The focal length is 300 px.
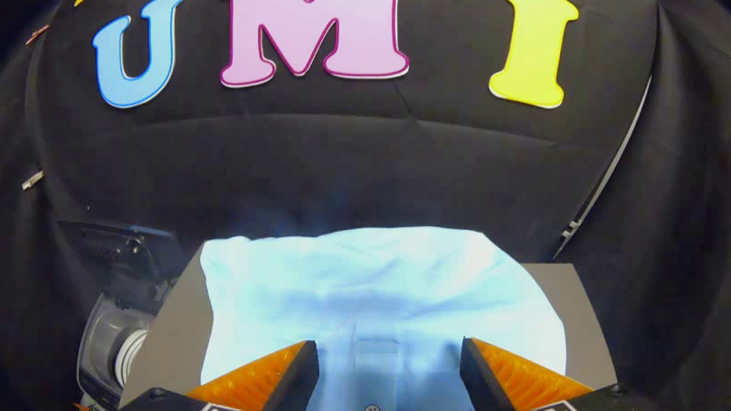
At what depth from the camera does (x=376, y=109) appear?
50.4cm

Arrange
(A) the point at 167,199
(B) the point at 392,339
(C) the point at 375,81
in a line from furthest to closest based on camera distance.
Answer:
(A) the point at 167,199 > (C) the point at 375,81 > (B) the point at 392,339

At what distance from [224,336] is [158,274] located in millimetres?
250

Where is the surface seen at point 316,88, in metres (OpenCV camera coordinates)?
(-0.091, -0.241, 0.489)

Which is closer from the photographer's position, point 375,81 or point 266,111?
point 375,81

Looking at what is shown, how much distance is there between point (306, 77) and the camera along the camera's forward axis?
1.563 ft

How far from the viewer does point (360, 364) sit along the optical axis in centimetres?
14.8

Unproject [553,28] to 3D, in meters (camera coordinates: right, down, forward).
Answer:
(0.316, -0.374, 0.352)

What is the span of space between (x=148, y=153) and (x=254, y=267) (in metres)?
0.604

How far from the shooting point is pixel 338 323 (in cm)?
17.6

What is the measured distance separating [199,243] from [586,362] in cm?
87.0

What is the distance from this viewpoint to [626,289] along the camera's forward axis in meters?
0.493

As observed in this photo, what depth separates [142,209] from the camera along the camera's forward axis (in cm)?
67.2

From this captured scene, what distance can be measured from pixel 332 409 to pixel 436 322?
9.0cm

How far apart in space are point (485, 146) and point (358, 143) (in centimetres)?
24.1

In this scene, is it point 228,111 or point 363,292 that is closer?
point 363,292

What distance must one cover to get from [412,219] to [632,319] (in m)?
0.654

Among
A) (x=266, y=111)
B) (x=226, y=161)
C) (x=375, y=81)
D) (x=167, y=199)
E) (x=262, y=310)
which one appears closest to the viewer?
(x=262, y=310)

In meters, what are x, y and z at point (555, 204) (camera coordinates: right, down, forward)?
(0.447, -0.012, 0.602)

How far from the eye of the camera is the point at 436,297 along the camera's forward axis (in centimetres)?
18.7

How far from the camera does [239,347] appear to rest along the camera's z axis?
0.167m

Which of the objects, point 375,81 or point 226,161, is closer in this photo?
point 375,81

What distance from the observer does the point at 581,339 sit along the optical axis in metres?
0.158
